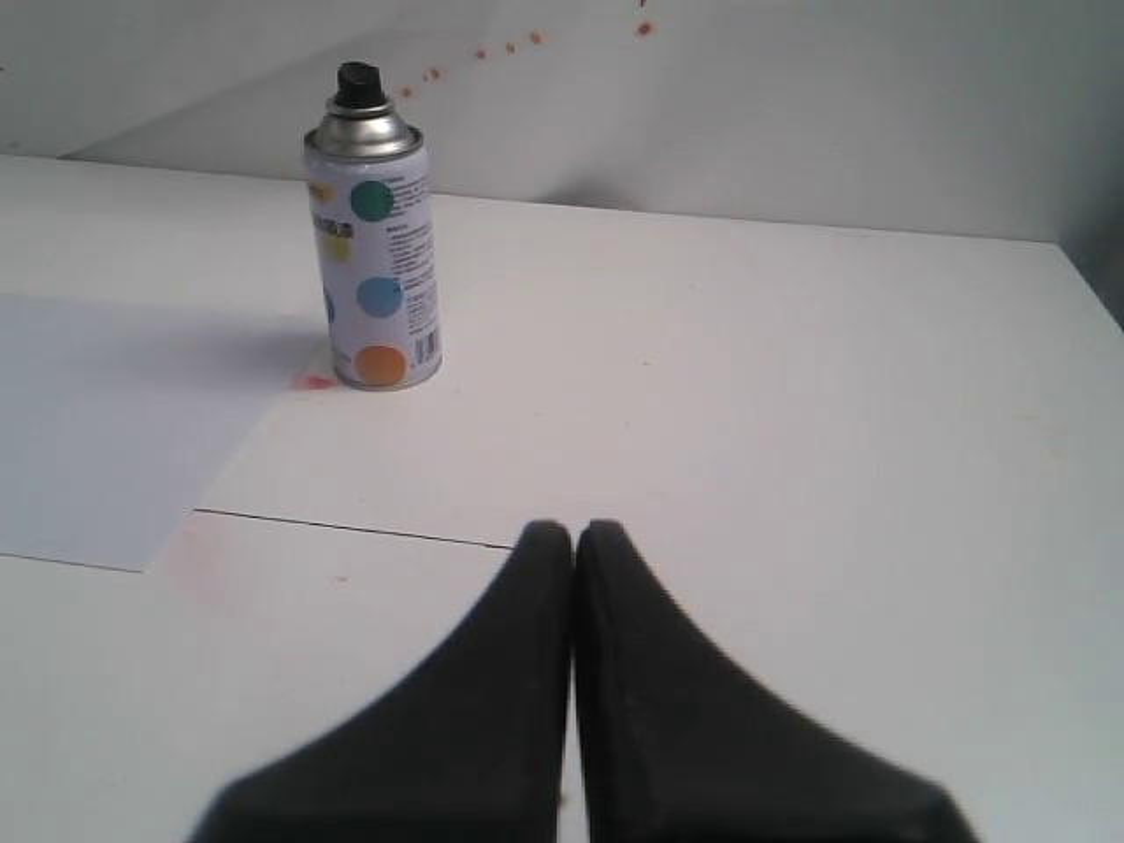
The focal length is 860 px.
need width of the spray can at x=371, y=266
Answer in mm.

Approx. 58 mm.

The spray can at x=371, y=266 — how long is it in mm?

Approx. 169 mm.

Distance, the spray can at x=371, y=266 to the paper at x=108, y=424 in mm?

Approx. 159 mm.

